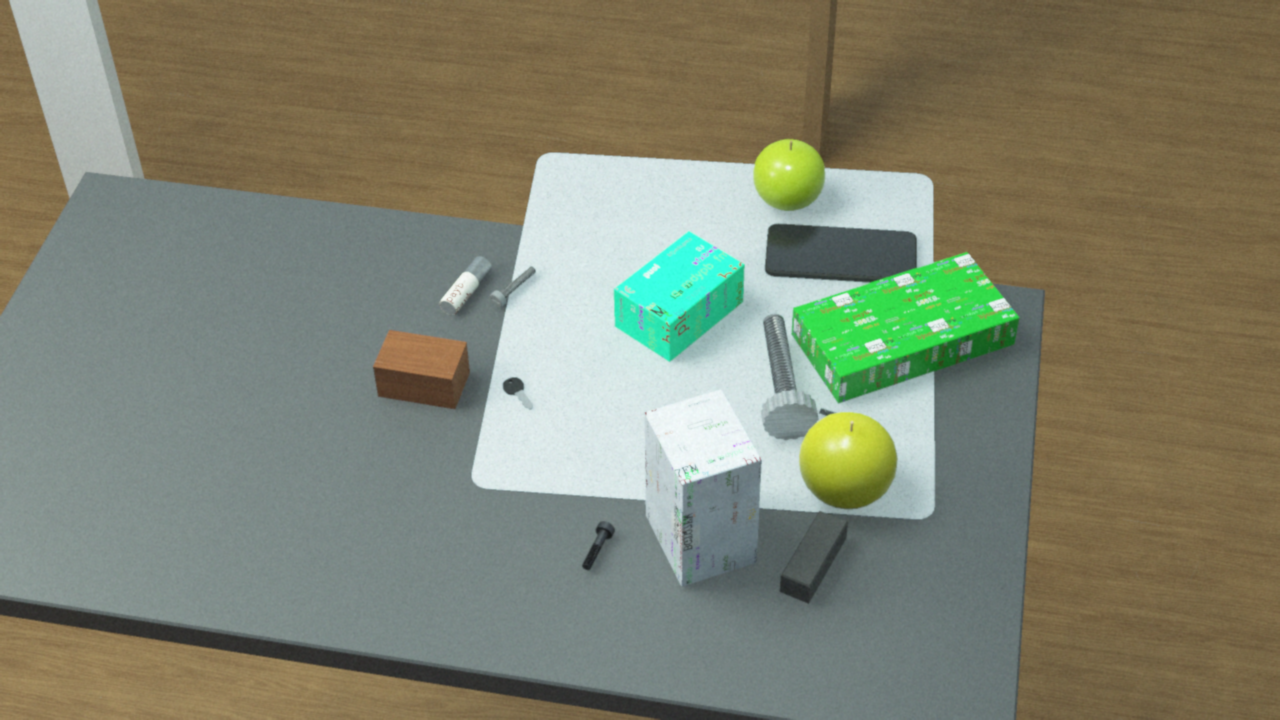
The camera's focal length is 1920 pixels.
depth difference (the point at (835,162) farther than the bolt at (786,400)): 1.7 meters
the box at (702,486) depth (from camera): 1.5 meters
deeper of the point at (203,402) and the point at (1104,482): the point at (1104,482)
depth of the point at (343,388): 1.7 meters
the key at (517,391) range from camera: 1.7 meters
farther target (the point at (668,293), the point at (554,82)): the point at (554,82)
